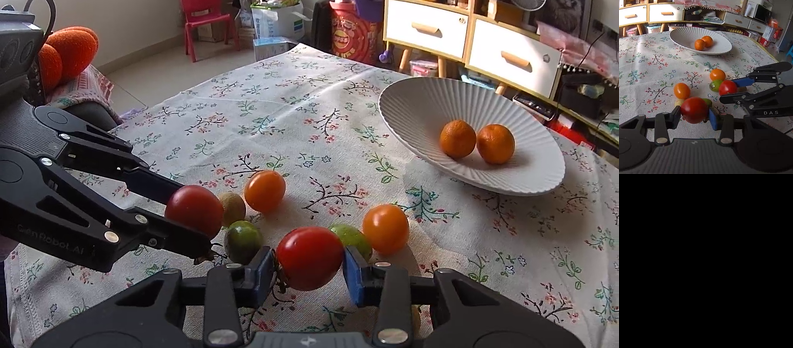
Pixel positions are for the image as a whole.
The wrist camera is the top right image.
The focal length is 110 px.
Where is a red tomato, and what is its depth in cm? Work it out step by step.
Pixel: (694, 110)
Endpoints: (686, 98), (702, 121)
Apparent span = √((702 − 686)² + (121 − 98)²) = 28 px
True span ≈ 3.7 cm
Distance from the camera = focal length × true span / apparent span = 110 × 3.7 / 28 = 14.5 cm
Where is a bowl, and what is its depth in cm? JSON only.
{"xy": [683, 37], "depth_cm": 35.7}
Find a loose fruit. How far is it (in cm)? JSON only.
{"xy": [681, 90], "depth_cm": 19.8}
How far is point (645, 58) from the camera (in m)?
0.275
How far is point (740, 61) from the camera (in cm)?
34.4
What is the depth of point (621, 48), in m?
0.307
